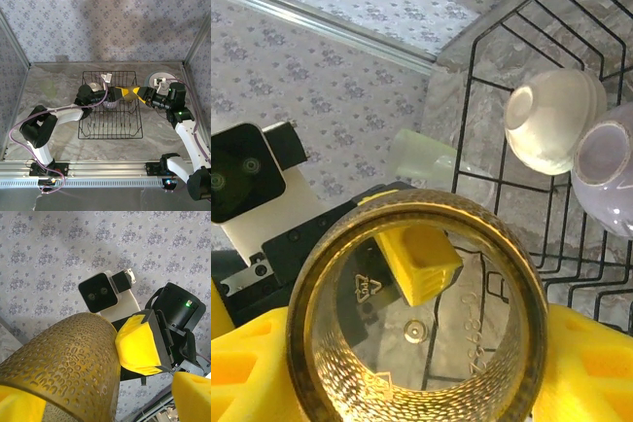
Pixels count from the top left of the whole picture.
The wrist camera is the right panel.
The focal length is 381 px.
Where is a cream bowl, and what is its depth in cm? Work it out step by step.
Pixel: (552, 121)
Opposite edges: (522, 162), (577, 70)
Size in pixels = sqrt((577 - 522)**2 + (162 - 70)**2) = 107 px
Actual size ~ 10.5 cm
Depth = focal length * actual size / size in pixels = 381 * 10.5 / 107 = 37.4 cm
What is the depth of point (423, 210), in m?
0.076
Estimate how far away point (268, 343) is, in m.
0.077
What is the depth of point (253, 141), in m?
0.190
